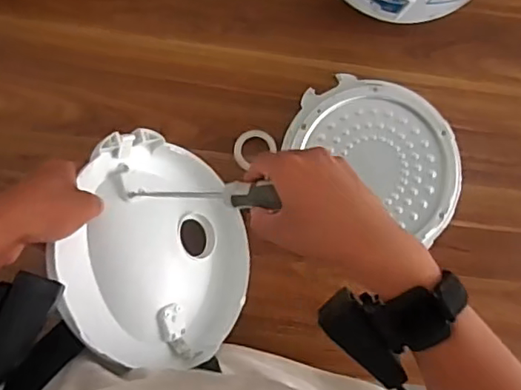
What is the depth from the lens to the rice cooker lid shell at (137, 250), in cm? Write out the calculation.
Edge pixels: (144, 128), (144, 370)
True span across the view ≈ 22.9 cm
Span in pixels = 370 − 128 = 242 px
Focal length ≈ 560 px
Distance from the camera = focal length × true span / span in pixels = 560 × 22.9 / 242 = 53.0 cm
